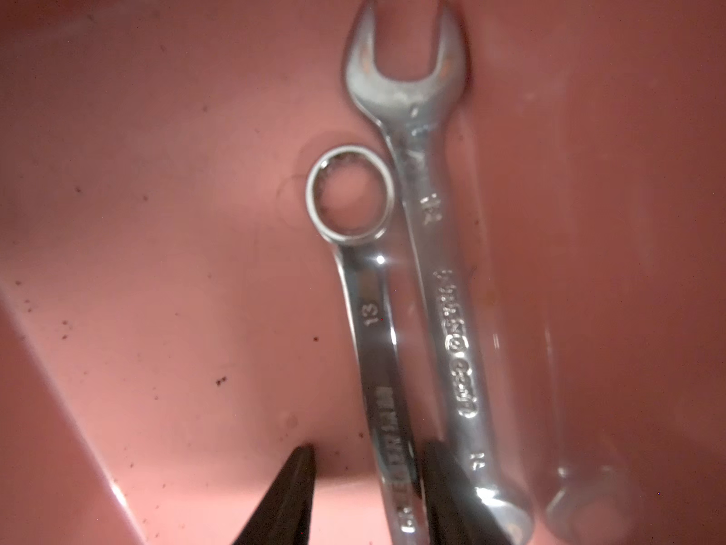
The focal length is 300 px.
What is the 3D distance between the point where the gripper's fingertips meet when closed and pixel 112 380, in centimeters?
8.2

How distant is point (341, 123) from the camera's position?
0.074 meters

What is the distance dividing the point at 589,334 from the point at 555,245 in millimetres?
27

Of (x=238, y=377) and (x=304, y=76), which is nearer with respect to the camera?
(x=304, y=76)

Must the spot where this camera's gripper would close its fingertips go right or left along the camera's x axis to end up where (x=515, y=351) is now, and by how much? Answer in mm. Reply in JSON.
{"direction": "right", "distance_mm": 39}

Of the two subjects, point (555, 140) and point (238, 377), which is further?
point (238, 377)

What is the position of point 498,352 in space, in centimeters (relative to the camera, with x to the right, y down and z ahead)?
(3.8, 2.1, 8.4)

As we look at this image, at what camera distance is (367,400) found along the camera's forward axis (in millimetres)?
89

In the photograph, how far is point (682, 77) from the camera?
67 mm

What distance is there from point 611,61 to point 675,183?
32 millimetres

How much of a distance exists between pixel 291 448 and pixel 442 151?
3.67 inches

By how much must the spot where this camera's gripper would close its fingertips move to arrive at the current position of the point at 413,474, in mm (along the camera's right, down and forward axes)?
(13, 7, -1)

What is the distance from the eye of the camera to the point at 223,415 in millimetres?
96

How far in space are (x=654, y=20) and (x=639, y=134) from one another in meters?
0.021

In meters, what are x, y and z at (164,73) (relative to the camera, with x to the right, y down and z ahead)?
(-0.046, -0.044, 0.074)

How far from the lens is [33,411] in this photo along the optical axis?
0.091 m

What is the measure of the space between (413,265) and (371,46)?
4.8 centimetres

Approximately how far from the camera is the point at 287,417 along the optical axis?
0.095 metres

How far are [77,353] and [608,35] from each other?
158mm

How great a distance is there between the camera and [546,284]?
78 millimetres

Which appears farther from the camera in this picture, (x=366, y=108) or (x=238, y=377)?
(x=238, y=377)

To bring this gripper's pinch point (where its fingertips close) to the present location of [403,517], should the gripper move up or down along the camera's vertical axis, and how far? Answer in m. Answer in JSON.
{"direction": "down", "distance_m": 0.023}

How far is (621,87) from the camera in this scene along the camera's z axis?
0.067 metres

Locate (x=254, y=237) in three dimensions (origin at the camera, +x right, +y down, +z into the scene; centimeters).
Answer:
(-2.9, -0.9, 8.2)

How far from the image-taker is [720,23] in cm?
6.4
